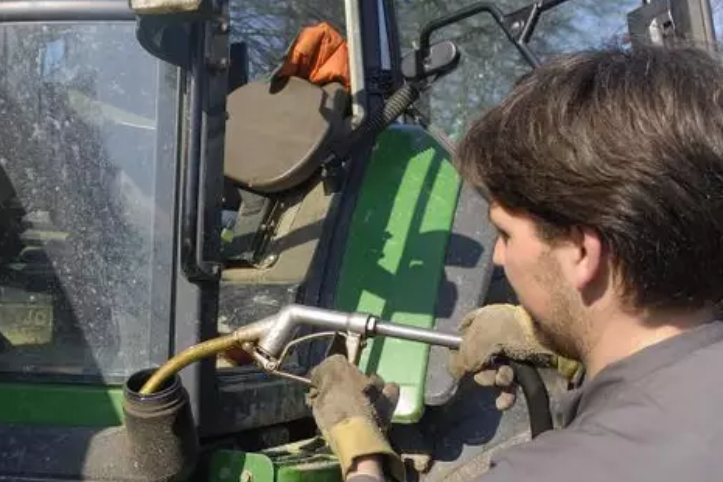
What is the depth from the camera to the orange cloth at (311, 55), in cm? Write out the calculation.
Opposite edges: (273, 75), (350, 75)
Real span parallel to the image plane ≈ 21.4 cm
Apparent span = 350 - 273 = 77 px
Focal length ≈ 1040 px
Depth = focal length * real span / apparent span = 1040 * 21.4 / 77 = 289.0 cm
